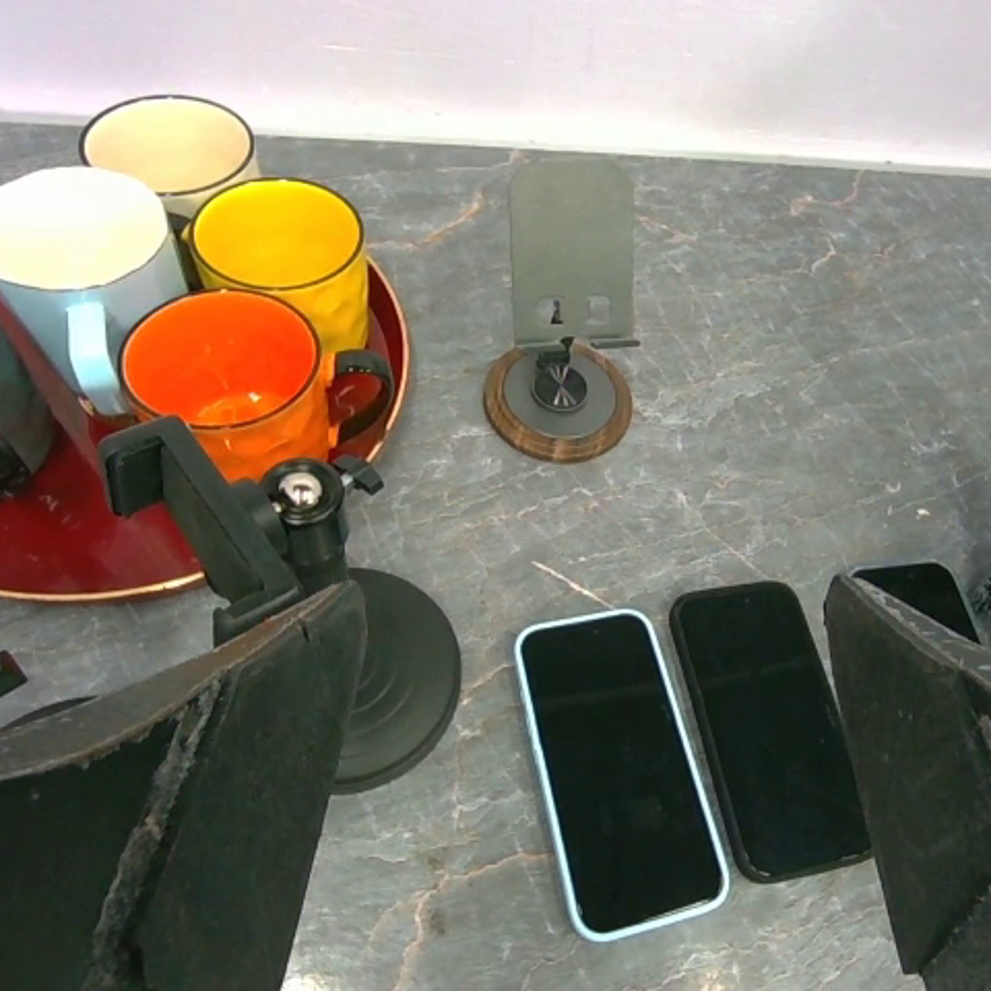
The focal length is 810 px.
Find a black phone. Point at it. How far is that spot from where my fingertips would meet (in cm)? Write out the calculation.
Where the fingertips would meet: pixel (595, 600), depth ≈ 14.9 cm
Black phone: pixel (760, 690), depth ≈ 42.5 cm
Ahead = object depth − fingertip depth = 42.5 − 14.9 = 27.6 cm
Right of the fingertips ≈ 8.4 cm
Down from the fingertips ≈ 8.2 cm
Straight-line distance = √(ahead² + right² + down²) = √(27.6² + 8.4² + 8.2²) = 30.0 cm
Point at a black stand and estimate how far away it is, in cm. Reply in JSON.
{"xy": [269, 541], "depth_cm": 23.8}
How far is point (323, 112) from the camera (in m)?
0.62
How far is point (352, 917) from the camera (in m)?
0.35
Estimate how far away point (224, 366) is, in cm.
41.5
